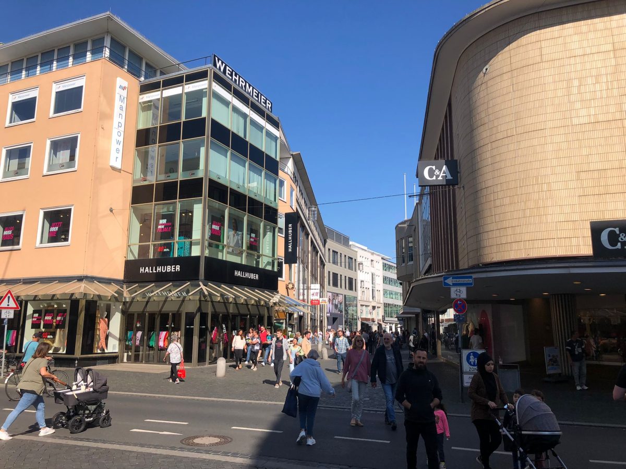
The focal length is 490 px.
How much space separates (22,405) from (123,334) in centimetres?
1632

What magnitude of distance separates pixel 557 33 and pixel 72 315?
22.7 meters

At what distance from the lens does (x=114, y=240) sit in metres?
24.5

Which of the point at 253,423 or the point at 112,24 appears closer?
the point at 253,423

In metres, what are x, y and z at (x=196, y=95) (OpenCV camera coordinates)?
(-6.12, -7.33, 25.81)

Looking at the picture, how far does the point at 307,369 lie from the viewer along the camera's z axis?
854 cm

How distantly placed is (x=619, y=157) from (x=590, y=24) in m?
4.80

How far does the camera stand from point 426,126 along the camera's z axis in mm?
29203

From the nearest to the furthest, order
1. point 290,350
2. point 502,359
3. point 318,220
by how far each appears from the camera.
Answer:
point 290,350
point 502,359
point 318,220

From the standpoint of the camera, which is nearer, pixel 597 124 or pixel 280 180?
pixel 597 124

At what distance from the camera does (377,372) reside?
33.9 feet

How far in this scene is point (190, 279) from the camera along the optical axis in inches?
920

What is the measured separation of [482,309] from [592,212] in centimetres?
1046

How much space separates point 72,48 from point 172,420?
23.2 metres

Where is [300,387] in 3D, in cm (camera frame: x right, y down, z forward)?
(-21, 263, 840)

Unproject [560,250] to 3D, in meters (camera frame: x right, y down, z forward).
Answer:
(7.95, 0.51, 15.77)

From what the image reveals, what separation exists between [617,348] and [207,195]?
1955cm

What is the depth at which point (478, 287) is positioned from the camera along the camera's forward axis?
18062mm

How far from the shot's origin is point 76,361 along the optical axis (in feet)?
71.1

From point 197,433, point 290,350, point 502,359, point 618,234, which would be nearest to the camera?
point 197,433

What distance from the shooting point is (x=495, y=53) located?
18469 millimetres

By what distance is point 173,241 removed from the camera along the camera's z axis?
79.8 ft

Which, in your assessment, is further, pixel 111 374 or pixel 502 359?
pixel 502 359
